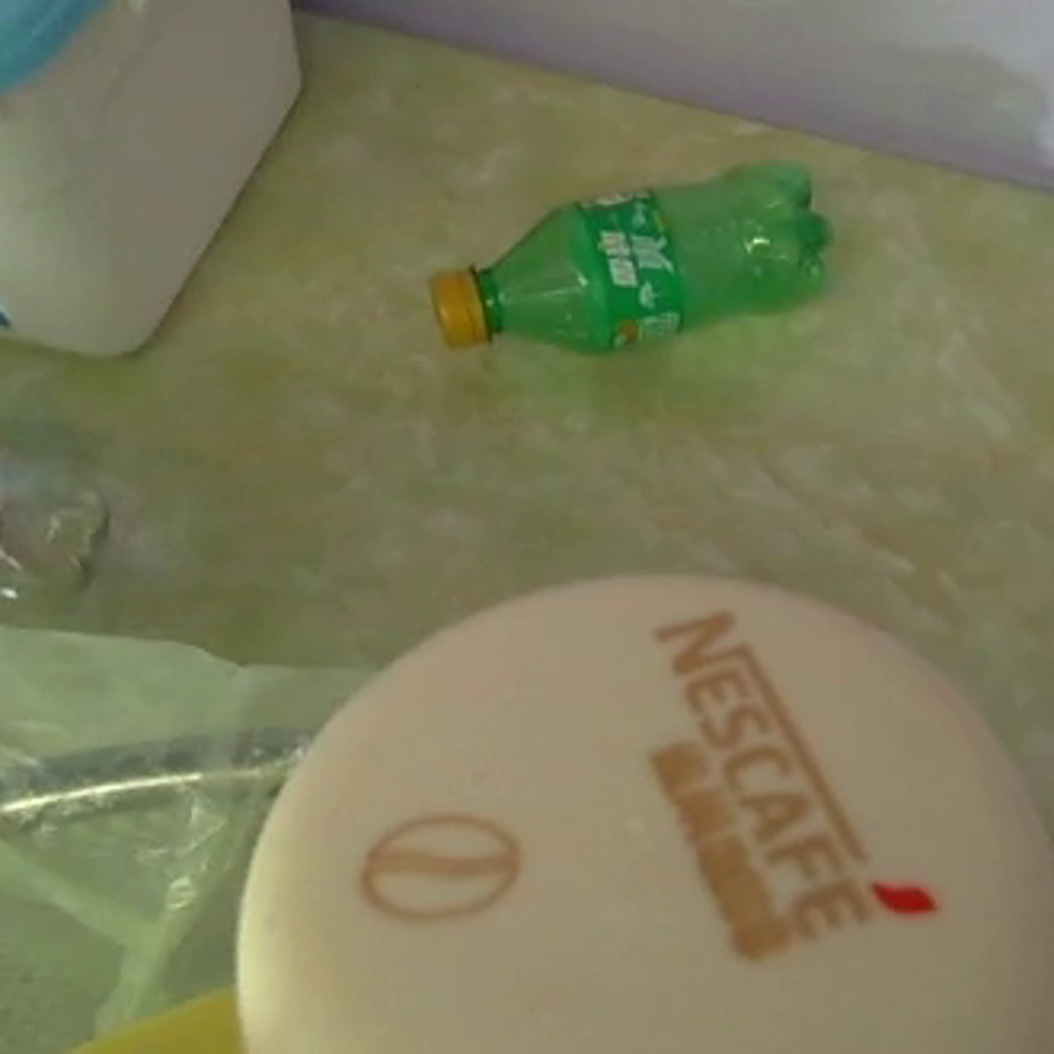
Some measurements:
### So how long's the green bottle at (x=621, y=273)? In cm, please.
Roughly 16.0 cm.

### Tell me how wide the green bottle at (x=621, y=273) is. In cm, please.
Roughly 5.7 cm.

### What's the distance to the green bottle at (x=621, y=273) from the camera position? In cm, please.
Roughly 48.0 cm.

